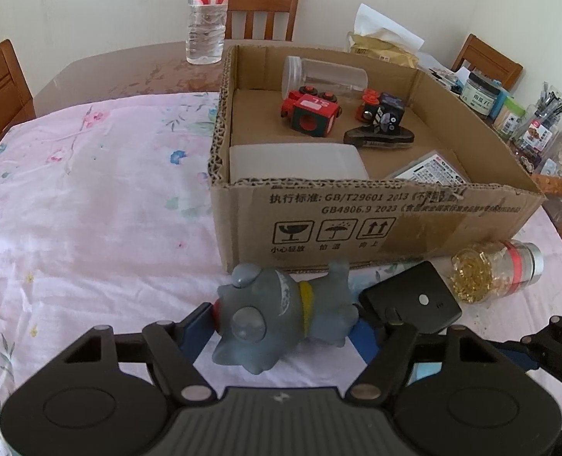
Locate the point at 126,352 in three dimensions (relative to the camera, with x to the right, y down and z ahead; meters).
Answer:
(-0.053, 0.042, 0.081)

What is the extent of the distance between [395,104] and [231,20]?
996 millimetres

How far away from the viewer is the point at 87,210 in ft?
0.622

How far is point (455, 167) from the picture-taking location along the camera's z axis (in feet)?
0.857

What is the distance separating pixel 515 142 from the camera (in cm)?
40.6

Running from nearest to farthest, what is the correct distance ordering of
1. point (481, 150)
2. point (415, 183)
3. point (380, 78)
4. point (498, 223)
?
point (415, 183), point (498, 223), point (481, 150), point (380, 78)

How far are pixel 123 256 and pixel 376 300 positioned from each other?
6.59 inches

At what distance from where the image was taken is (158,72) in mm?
373

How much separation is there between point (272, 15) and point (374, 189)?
1.162m

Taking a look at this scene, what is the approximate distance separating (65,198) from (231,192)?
17.8 centimetres

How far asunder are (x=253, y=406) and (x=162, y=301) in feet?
0.405

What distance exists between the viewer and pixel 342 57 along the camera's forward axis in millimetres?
297

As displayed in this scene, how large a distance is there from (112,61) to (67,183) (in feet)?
1.226

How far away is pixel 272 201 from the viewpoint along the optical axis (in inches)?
5.01

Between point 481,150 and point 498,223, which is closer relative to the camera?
point 498,223

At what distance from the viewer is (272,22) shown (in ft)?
3.124

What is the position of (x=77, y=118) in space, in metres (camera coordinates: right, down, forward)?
(-0.250, -0.138, 0.271)

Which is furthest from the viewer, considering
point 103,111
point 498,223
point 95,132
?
point 103,111

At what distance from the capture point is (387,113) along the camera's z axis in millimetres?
273

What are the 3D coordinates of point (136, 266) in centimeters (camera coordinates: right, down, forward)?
(-9.4, 2.4, 16.9)

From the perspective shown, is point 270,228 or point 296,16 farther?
point 296,16

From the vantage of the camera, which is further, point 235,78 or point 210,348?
point 235,78

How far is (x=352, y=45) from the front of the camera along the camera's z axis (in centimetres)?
42.4
